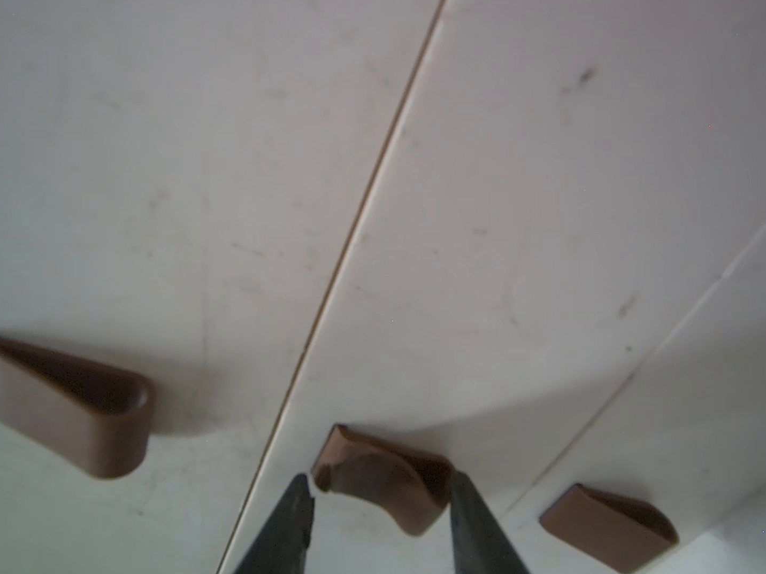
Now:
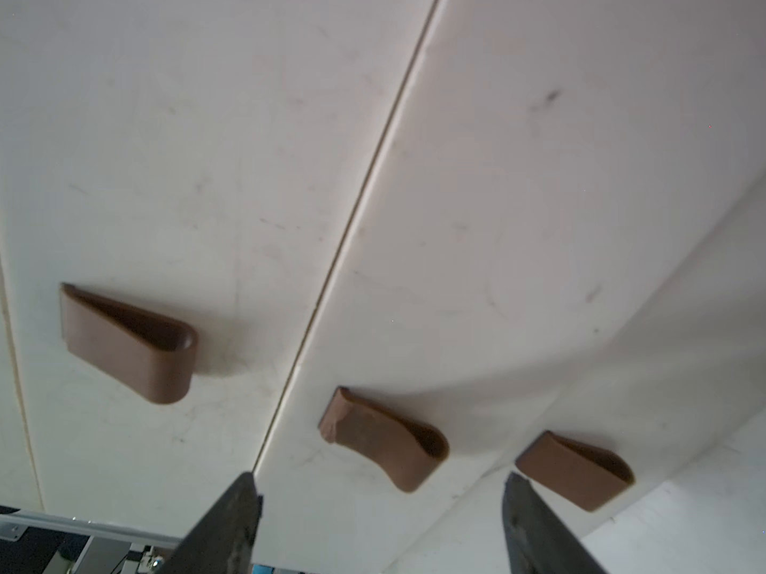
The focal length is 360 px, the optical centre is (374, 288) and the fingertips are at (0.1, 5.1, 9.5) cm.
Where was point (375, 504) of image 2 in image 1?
[378, 557]
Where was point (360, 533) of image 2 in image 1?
out of view
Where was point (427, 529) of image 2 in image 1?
out of view
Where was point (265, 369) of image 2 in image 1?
[241, 426]
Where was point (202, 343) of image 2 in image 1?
[161, 398]
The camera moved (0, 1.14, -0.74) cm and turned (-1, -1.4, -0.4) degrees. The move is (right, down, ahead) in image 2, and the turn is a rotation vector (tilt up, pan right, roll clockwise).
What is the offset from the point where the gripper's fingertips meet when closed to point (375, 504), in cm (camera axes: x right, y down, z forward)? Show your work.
Same point in image 1: (378, 557)
Lens distortion: small
With the camera's turn undone = (378, 557) rotated by (1, 1.4, 0.4) degrees = (385, 548)
Disparity in y = 548 - 504 = 44 px
Pixels from centre = 548 - 288 = 260 px
Depth = (focal length · move down - pixels from centre · move ahead) / disparity = (360 · 1.14 - 260 · (-0.74)) / 44 = (410.4 - (-192.4)) / 44 = 602.8 / 44 = 13.7 cm
Right of the camera ≈ 0.0 cm
Down from the camera ≈ 7.7 cm
From the fingertips = (right, down, depth) - fingertips = (0.0, 7.7, 13.7) - (0.1, 5.1, 9.5) = (-0.1, 2.6, 4.2) cm
Between the fingers? no
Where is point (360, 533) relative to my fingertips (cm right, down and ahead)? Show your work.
Same point in image 1: out of view, so can't triangulate
Estimated depth ≈ 16.0 cm
Right of the camera ≈ -0.6 cm
Down from the camera ≈ 10.2 cm
From the fingertips = (right, down, depth) - fingertips = (-0.6, 10.2, 16.0) - (0.1, 5.1, 9.5) = (-0.7, 5.1, 6.5) cm
Between the fingers? no
